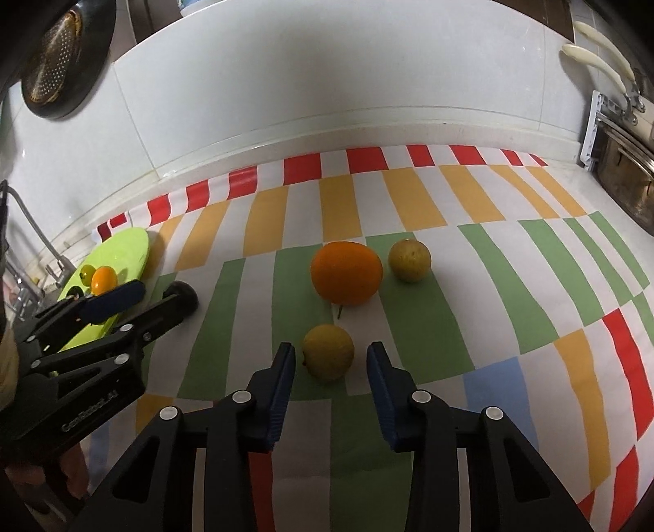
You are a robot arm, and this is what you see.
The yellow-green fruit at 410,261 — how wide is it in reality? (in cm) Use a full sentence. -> The breadth of the yellow-green fruit at 410,261 is about 2.7 cm.
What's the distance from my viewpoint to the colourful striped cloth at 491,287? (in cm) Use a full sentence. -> The image puts the colourful striped cloth at 491,287 at a depth of 14.4 cm.
